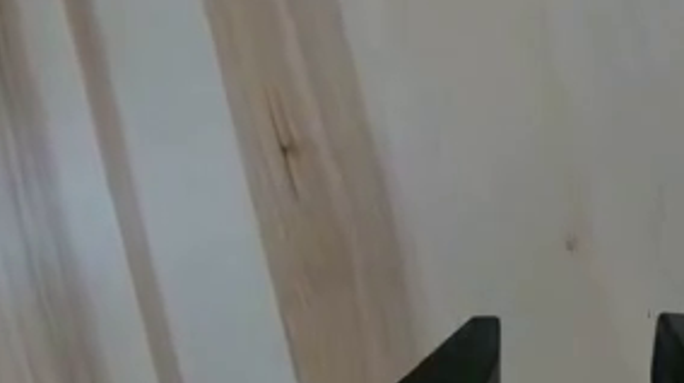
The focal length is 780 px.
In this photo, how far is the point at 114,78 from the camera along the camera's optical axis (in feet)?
0.78

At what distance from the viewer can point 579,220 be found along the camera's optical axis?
18.5 centimetres

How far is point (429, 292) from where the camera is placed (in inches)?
7.96

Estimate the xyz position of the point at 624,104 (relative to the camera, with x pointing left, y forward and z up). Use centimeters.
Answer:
(-6.8, 17.9, 2.1)

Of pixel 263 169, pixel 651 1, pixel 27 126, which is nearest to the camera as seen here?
pixel 651 1

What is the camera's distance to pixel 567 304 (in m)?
0.19

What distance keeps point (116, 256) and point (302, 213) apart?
2.36 inches

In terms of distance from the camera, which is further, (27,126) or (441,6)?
(27,126)

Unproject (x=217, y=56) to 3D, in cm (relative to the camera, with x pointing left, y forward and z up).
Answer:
(3.2, 22.3, 3.6)

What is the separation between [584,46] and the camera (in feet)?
0.60

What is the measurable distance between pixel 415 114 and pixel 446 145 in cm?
1.2

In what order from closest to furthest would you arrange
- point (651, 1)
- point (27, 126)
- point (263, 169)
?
point (651, 1), point (263, 169), point (27, 126)

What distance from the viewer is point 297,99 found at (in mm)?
214

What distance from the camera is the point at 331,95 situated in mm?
210

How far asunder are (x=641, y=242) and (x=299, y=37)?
103 mm

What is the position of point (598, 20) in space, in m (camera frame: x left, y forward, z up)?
(-0.061, 0.181, 0.041)

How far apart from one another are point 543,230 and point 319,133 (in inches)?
2.54

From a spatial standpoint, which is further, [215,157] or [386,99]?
[215,157]

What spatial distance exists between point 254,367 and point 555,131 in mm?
106

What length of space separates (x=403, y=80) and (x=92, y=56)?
93 millimetres

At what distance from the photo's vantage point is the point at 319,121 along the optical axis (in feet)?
0.70

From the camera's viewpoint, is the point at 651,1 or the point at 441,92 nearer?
the point at 651,1

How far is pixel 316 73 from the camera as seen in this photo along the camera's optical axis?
0.694ft
